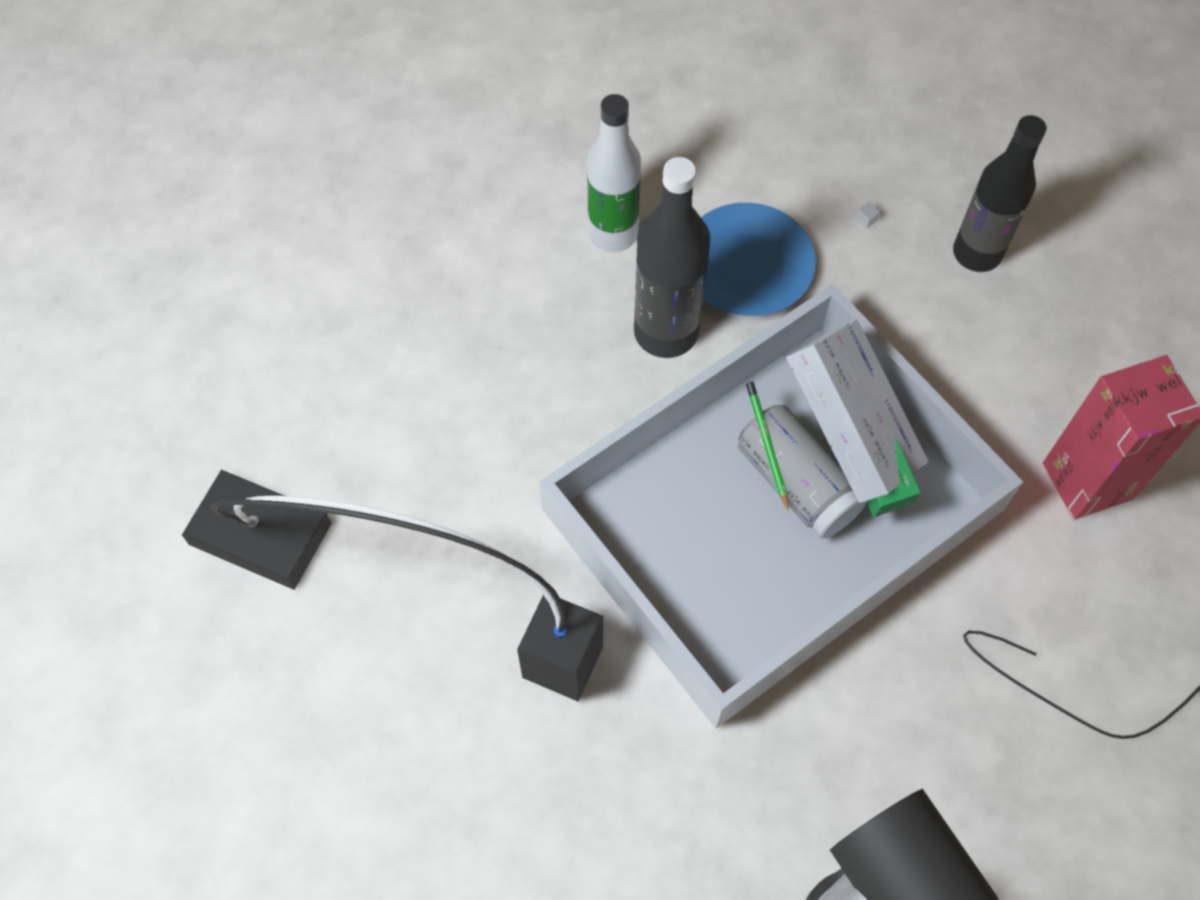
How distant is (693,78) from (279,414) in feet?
2.209

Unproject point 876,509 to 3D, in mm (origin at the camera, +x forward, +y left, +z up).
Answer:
(1441, -285, -61)

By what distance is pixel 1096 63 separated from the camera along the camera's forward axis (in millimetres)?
1777

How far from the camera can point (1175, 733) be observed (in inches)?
55.43

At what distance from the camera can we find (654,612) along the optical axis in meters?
1.385

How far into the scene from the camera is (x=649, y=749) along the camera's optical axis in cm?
140.2

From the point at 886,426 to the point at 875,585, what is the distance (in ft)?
0.550

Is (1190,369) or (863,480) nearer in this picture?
(863,480)

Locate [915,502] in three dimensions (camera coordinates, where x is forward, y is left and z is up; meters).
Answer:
(1.514, -0.341, -0.057)

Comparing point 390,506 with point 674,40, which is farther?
point 674,40

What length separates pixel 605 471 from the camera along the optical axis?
151.5 centimetres

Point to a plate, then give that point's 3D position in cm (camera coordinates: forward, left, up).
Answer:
(756,259), at (164.6, -18.4, 22.4)

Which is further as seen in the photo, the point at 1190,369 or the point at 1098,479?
the point at 1190,369

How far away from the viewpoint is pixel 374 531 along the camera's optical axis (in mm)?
1503

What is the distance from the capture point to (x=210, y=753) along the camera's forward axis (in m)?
1.401

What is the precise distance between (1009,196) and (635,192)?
40.7 cm

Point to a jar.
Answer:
[802,472]

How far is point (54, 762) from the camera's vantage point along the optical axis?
1397 mm

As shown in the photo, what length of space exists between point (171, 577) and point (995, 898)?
941 millimetres
